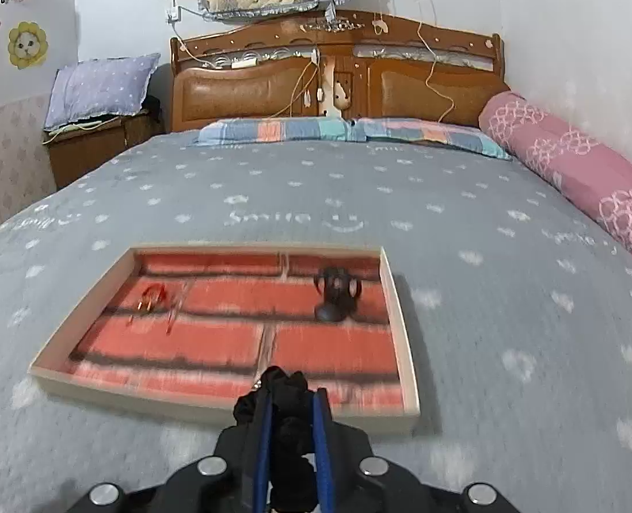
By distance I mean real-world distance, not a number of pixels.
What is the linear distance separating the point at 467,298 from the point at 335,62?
1598 mm

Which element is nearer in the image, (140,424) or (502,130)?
(140,424)

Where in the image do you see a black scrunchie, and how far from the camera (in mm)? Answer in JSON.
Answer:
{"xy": [287, 395], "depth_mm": 111}

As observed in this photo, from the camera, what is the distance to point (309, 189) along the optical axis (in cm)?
76.9

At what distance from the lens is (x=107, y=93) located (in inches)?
58.11

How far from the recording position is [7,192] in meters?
1.296

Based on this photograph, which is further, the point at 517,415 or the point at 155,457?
the point at 517,415

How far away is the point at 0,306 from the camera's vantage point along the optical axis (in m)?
0.360

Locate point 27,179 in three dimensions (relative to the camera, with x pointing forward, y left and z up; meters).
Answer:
(1.430, 1.542, 0.493)

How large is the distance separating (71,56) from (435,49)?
7.056 ft

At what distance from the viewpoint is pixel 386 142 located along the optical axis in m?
1.328

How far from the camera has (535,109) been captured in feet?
4.037

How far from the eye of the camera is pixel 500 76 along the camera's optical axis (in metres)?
1.575

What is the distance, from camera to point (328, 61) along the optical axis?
1.612 m

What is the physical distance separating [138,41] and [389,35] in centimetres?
142.4

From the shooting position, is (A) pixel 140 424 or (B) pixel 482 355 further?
(B) pixel 482 355

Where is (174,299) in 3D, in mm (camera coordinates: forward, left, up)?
(380, 162, -46)

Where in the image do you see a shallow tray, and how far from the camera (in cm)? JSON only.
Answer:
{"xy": [405, 343], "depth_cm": 28.1}

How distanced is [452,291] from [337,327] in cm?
16.1
